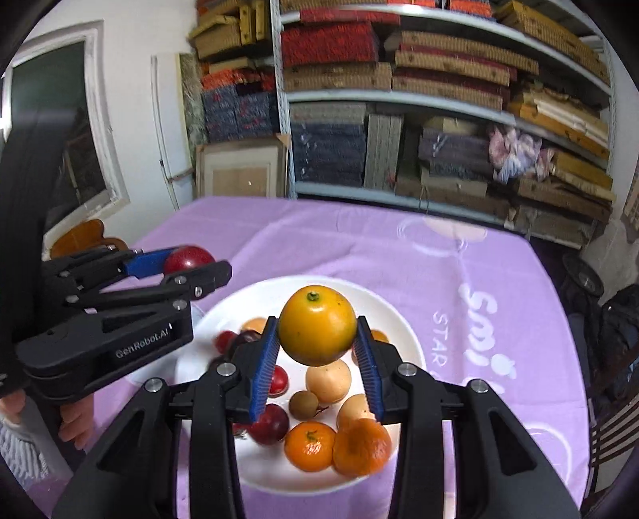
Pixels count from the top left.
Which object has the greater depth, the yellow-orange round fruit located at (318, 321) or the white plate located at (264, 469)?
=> The white plate.
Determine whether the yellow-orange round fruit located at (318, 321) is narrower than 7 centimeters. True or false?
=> True.
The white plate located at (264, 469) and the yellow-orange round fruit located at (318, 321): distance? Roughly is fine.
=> 18 centimeters.
